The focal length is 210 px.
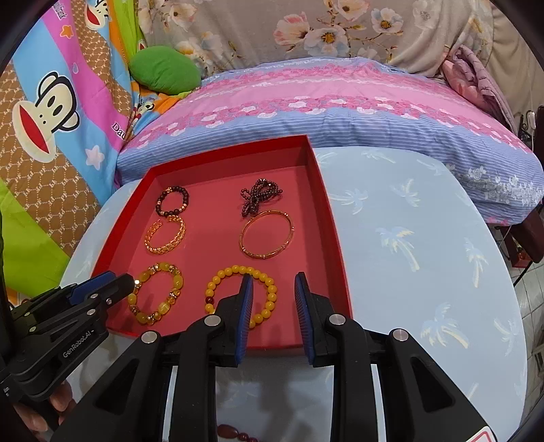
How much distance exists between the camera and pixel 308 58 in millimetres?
775

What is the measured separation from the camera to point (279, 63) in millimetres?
796

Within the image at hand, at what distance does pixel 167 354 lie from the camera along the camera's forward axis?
6.3cm

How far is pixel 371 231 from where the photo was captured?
0.197 metres

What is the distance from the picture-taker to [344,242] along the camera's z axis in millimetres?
195

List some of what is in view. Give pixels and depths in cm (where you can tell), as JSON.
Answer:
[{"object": "bunched dark bead strand", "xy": [259, 195]}, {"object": "gold chain bangle", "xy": [167, 236]}, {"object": "yellow bead bracelet", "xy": [237, 269]}, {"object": "dark bead bracelet", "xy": [171, 201]}, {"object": "red tray", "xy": [333, 238], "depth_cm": 14.9}, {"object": "table", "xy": [424, 245], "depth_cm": 17.3}]

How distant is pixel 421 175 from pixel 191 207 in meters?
0.325

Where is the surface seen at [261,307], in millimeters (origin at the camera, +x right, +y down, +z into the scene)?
(-10, 65, 168)

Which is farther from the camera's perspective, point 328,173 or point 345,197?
point 328,173

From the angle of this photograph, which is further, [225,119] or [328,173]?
[225,119]

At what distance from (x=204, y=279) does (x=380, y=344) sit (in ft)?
0.552

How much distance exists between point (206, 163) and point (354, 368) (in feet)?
0.963

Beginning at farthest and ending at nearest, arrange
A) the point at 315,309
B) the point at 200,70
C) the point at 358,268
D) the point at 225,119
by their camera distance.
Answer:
the point at 200,70
the point at 225,119
the point at 358,268
the point at 315,309

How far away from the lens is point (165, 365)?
0.062 metres

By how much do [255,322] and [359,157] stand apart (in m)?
0.260

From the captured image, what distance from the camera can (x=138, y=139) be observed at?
45.1 centimetres

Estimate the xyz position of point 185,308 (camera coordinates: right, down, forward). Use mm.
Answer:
(-82, 75, 176)

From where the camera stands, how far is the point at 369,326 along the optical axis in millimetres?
140
